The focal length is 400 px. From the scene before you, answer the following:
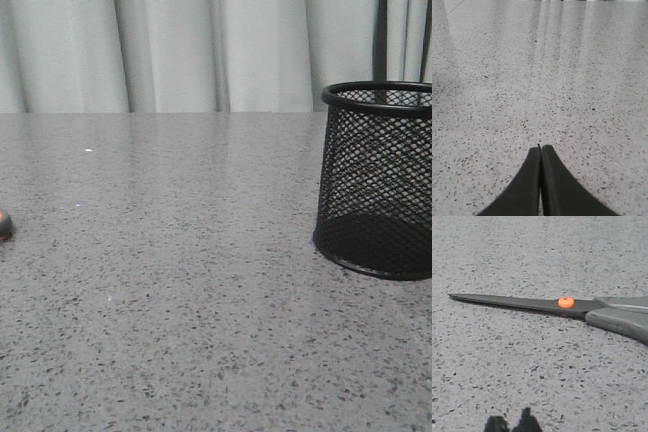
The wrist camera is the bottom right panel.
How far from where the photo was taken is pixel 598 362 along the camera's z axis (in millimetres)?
214

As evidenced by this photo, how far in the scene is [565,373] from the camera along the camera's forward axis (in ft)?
0.677

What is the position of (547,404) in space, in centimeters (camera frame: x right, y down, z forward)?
(0.3, 3.8, 18.8)

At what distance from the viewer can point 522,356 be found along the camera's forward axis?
0.717 feet

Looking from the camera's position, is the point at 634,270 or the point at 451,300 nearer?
the point at 451,300

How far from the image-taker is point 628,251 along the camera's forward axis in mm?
333

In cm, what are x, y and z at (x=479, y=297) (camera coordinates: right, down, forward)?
(-4.1, -1.8, 26.5)

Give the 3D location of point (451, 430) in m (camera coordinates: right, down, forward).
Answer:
(-0.039, 0.047, 0.174)

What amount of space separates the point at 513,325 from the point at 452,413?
0.078 meters

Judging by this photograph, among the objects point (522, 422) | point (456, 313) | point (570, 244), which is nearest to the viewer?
point (522, 422)

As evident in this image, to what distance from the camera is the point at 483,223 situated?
0.397 m

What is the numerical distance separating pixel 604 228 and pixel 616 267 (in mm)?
82

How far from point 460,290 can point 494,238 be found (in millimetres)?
97

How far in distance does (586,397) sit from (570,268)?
0.141 meters

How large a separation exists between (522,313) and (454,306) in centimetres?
4.7

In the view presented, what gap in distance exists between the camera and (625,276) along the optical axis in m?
0.296

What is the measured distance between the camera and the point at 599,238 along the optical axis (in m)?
0.357

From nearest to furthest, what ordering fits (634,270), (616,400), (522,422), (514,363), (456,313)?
(522,422), (616,400), (514,363), (456,313), (634,270)

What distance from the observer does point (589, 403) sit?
0.189m

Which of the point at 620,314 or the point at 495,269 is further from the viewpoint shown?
the point at 495,269

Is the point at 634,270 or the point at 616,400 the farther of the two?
the point at 634,270

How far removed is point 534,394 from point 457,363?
48mm

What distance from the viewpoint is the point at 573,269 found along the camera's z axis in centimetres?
30.8
